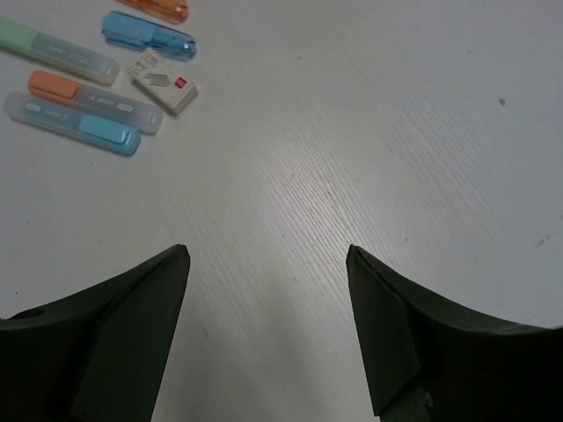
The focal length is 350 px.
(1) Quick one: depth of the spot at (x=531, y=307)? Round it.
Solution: The spot at (x=531, y=307) sits about 27 cm away.
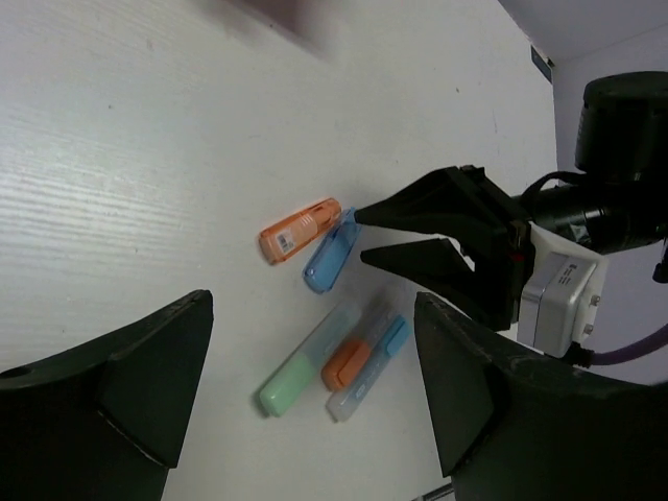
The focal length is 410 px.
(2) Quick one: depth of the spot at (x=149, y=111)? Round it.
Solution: The spot at (x=149, y=111) sits about 26 cm away.
